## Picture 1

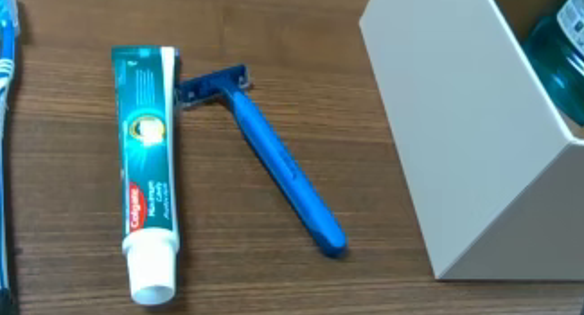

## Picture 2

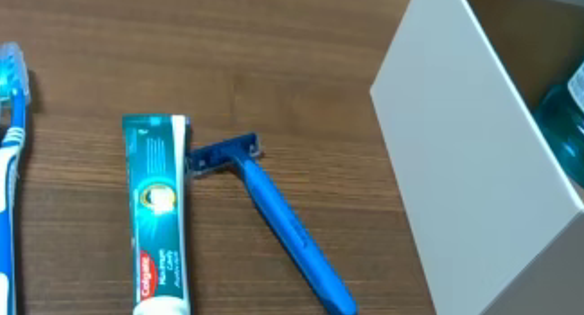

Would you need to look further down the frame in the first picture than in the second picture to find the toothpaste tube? no
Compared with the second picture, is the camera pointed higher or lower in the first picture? lower
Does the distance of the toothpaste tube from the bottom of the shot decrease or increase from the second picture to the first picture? increase
